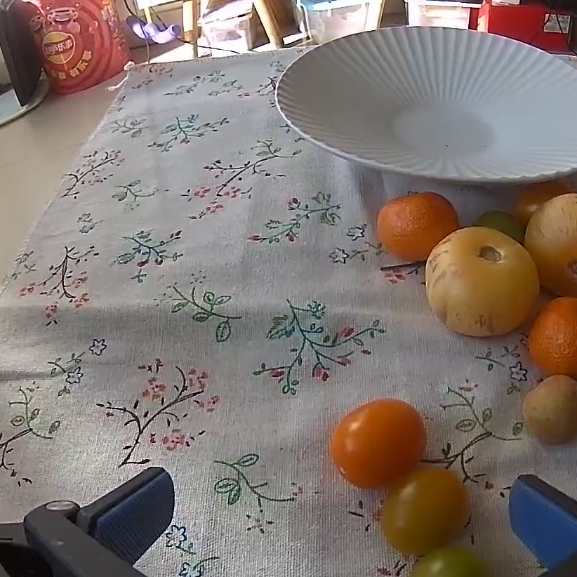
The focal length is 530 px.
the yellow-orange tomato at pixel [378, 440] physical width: 1.4 in
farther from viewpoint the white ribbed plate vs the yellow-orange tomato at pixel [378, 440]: The white ribbed plate
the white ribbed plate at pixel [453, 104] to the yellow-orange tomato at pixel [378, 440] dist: 10.2 in
